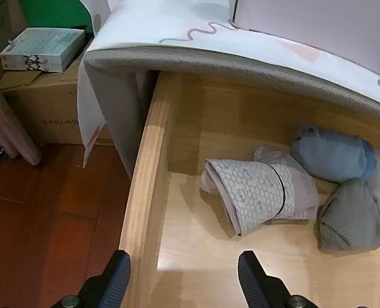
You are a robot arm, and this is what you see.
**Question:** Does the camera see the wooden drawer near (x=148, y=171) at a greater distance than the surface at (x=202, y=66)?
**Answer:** Yes.

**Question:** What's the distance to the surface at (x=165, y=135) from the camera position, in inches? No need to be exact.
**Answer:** About 8 in.

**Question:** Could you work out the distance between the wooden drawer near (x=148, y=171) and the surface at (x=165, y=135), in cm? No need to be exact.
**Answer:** About 4 cm.

